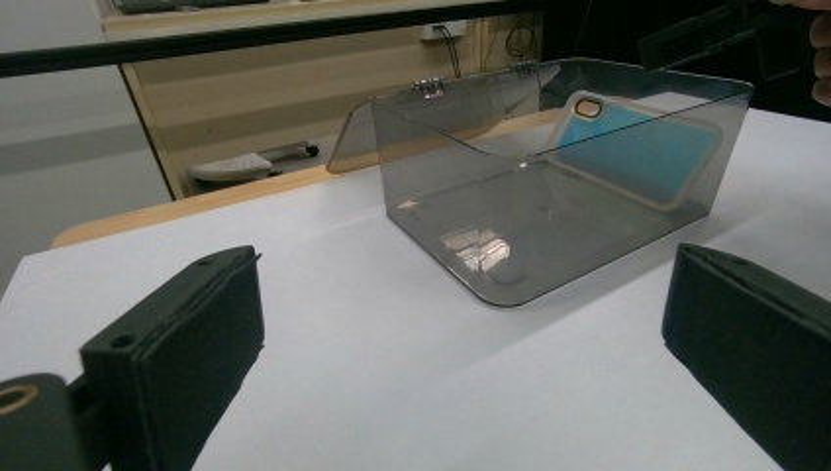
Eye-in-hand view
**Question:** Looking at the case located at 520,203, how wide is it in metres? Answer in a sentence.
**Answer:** Edge to edge, the case located at 520,203 spans 0.257 m.

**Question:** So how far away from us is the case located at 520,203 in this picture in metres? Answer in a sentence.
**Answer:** The camera's distance to the case located at 520,203 comes out to 0.218 m.

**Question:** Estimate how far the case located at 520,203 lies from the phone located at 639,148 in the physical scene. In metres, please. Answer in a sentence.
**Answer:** The Euclidean distance from the phone located at 639,148 to the case located at 520,203 measures 0.088 m.

